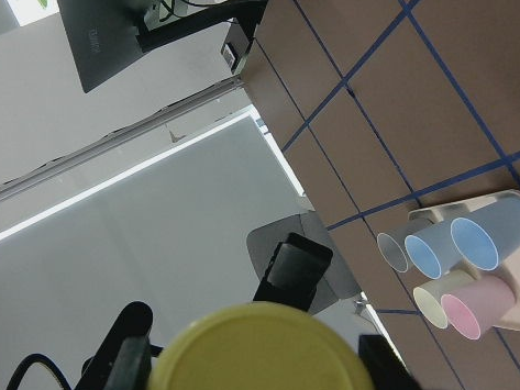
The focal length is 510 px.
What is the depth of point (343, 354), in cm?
12.2
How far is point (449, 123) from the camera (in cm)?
72.7
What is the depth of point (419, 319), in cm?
110.5
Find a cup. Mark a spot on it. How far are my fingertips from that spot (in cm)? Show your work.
Where the fingertips would meet: at (253, 359), depth ≈ 16.0 cm
Cup: at (485, 235), depth ≈ 69.5 cm
Forward = object depth - fingertip depth = 69.5 - 16.0 = 53.5 cm
Right of the fingertips ≈ 35.5 cm
Down from the fingertips ≈ 2.4 cm
Total distance = √(forward² + right² + down²) = √(53.5² + 35.5² + 2.4²) = 64.3 cm
